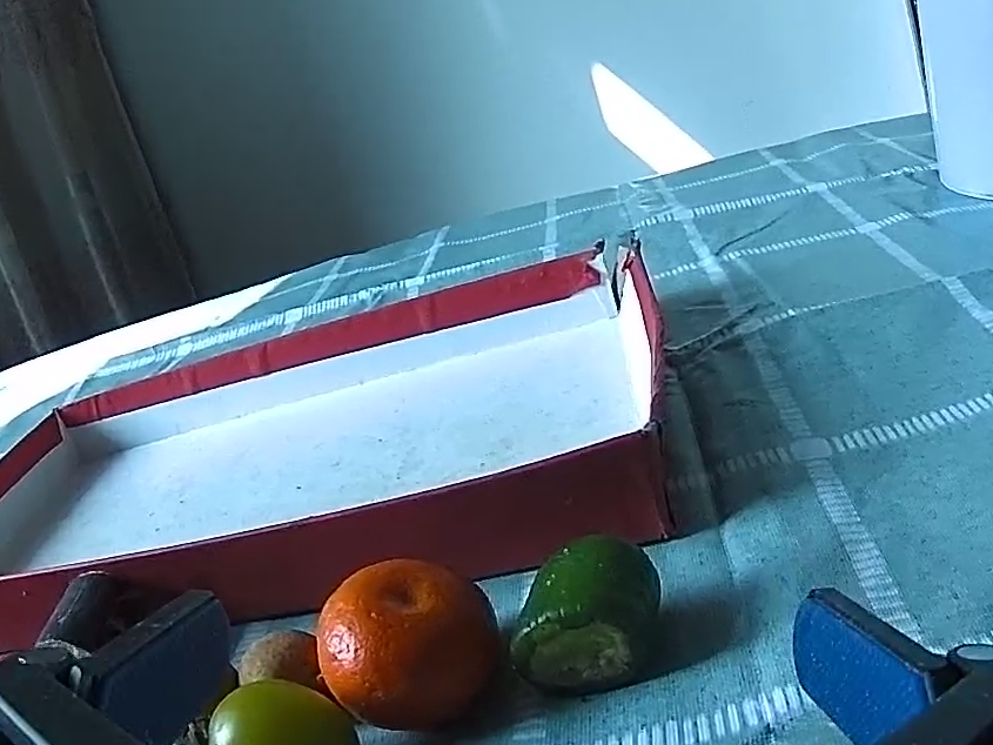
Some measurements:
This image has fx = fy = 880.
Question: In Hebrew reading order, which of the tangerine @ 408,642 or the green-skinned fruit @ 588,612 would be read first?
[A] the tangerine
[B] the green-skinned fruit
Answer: [B] the green-skinned fruit

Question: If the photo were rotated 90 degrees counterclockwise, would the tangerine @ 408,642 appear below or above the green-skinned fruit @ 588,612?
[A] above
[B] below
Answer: [B] below

